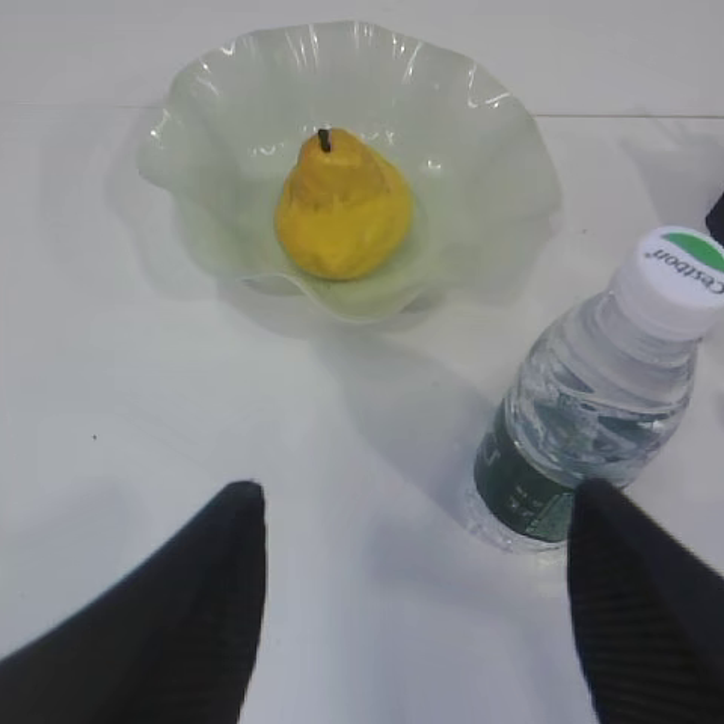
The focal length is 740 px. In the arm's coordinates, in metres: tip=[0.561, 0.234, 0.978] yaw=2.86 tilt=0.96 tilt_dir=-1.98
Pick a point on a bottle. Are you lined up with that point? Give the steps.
Bottle: at (599, 398)
Where the gripper would land if it went straight down: (316, 719)
Gap right in the picture ≈ 0.075 m
Gap up in the picture ≈ 0.081 m
Picture right, in the arm's axes = (cos(yaw), sin(yaw)) = (cos(2.86), sin(2.86)) = (-0.961, 0.278)
Picture up, in the arm's axes = (-sin(yaw), cos(yaw)) = (-0.278, -0.961)
Move = gap right * picture right + gap up * picture up = 0.075 * (-0.961, 0.278) + 0.081 * (-0.278, -0.961) = (-0.095, -0.057) m
Target = tip + move = (0.561, 0.234) + (-0.095, -0.057) = (0.466, 0.177) m
Distance to move = sqrt((-0.095)^2 + (-0.057)^2) = 0.111 m
Lined up (within 0.02 m)? 0.111 >= 0.02, so no
